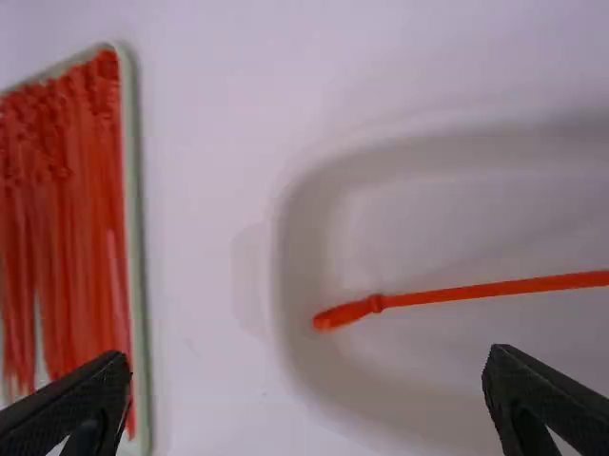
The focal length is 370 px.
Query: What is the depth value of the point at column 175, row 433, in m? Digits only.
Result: 0.299
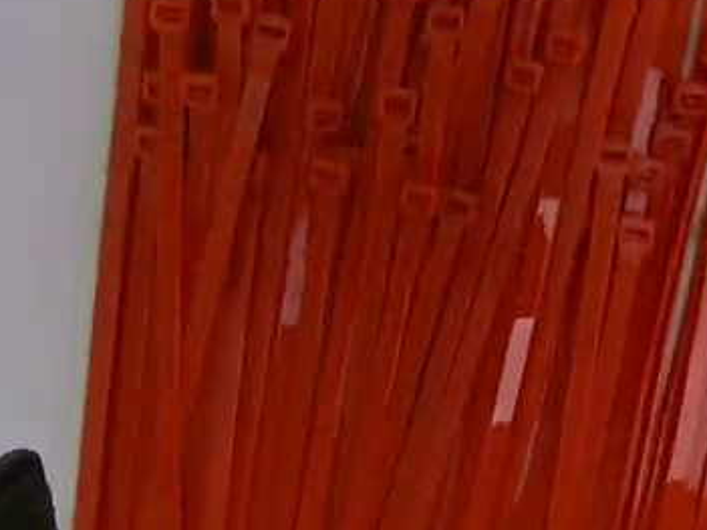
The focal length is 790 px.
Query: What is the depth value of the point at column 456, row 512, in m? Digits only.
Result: 0.215
